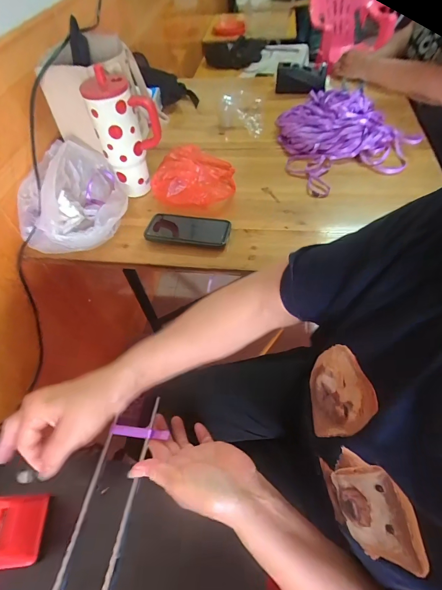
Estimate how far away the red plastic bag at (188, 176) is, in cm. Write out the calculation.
Edges: (151, 182), (235, 182)
Actual size ≈ 18.8 cm
Size in the image = 235 - 151 = 84 px
Focal length ≈ 310 px
Distance from the camera = focal length · actual size / size in the image = 310 · 18.8 / 84 = 69.4 cm
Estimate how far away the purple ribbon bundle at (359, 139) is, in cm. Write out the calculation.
Edges: (277, 138), (422, 138)
Actual size ≈ 34.8 cm
Size in the image = 422 - 277 = 145 px
Distance from the camera = focal length · actual size / size in the image = 310 · 34.8 / 145 = 74.4 cm
